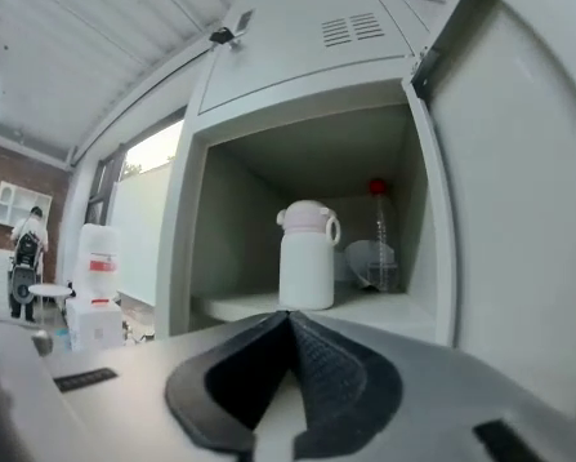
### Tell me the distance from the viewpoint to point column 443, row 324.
The depth is 9.7 cm.

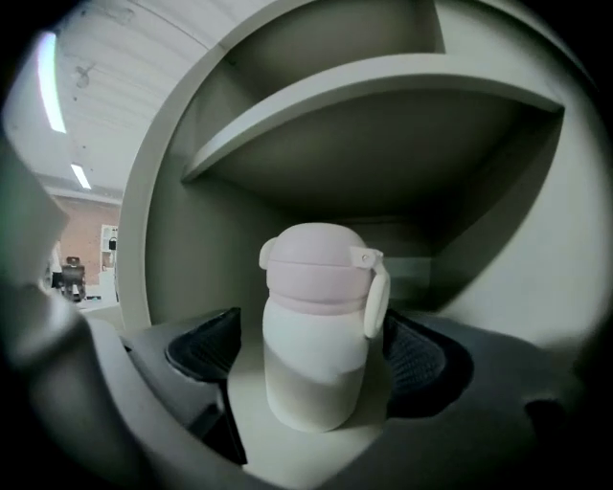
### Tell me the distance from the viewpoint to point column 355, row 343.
The depth is 7.7 cm.

